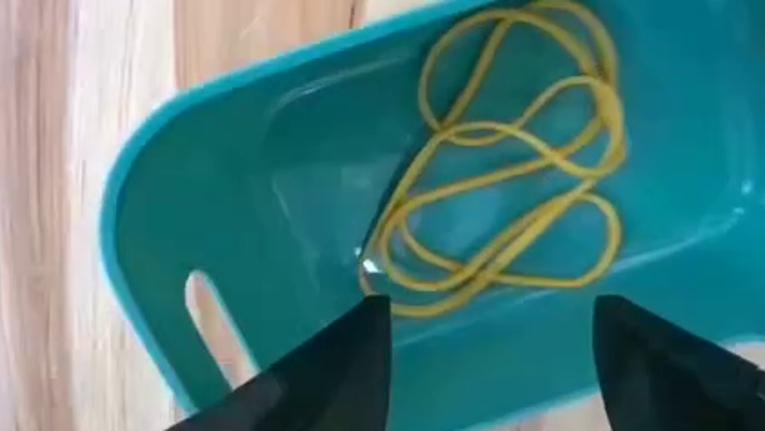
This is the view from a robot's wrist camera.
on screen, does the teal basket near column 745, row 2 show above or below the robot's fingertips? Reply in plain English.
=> In the image, the teal basket near column 745, row 2 is above the robot's fingertips.
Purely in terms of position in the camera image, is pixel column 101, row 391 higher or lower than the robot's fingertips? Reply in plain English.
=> Pixel column 101, row 391 is lower in the camera image.
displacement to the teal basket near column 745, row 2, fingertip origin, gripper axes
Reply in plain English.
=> I can touch the teal basket near column 745, row 2 with my fingertips by moving 6.4 cm to the right, 5.6 cm up and 5.5 cm forward.
